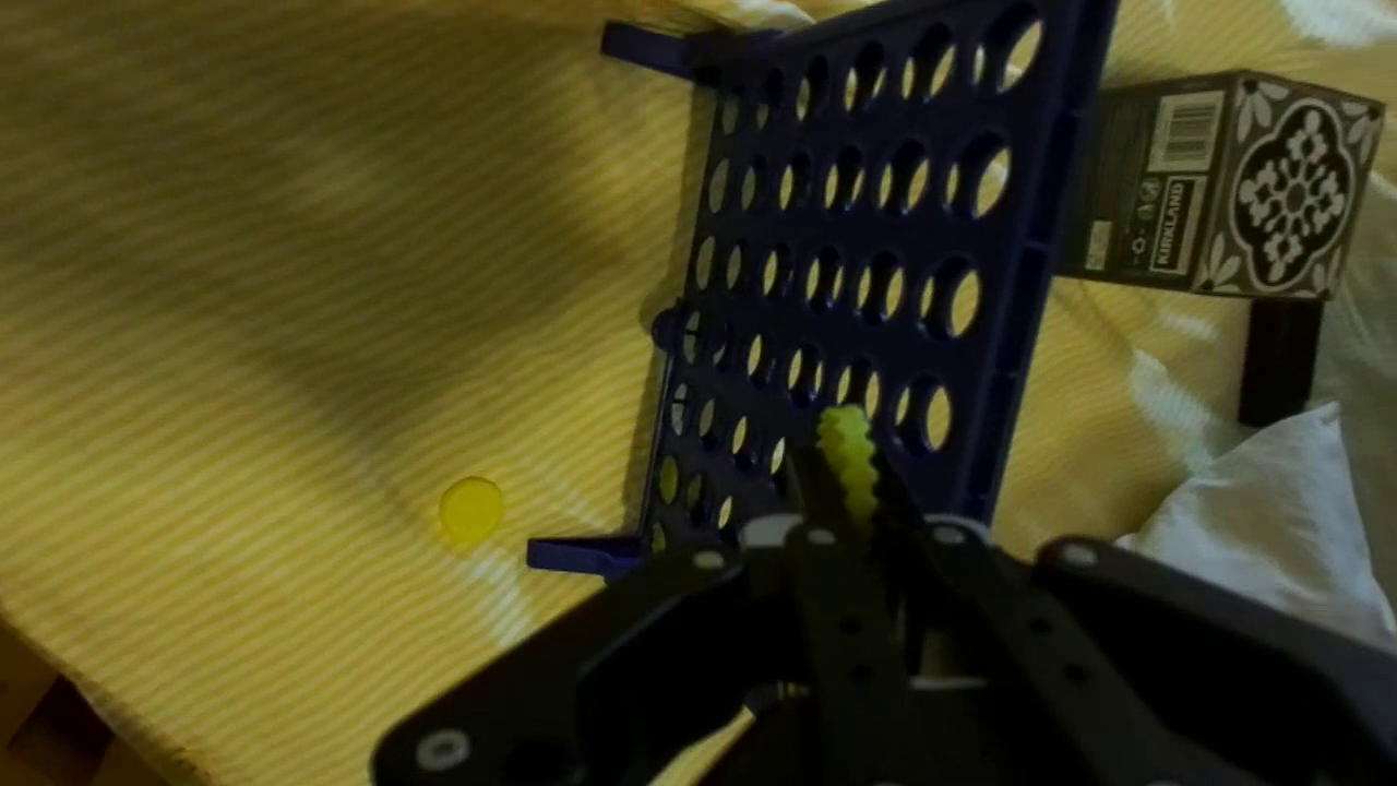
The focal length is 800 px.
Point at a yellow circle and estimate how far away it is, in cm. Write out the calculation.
Position in the image: (473, 500)
Opposite edges: (470, 477), (470, 546)
Span in the image = 546 - 477 = 69 px
Real span ≈ 3.6 cm
Distance = focal length · real span / span in the image = 800 · 3.6 / 69 = 41.7 cm
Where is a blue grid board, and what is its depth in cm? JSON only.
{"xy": [856, 143], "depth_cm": 27.3}
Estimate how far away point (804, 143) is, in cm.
30.1
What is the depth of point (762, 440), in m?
0.311
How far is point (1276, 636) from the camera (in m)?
0.101
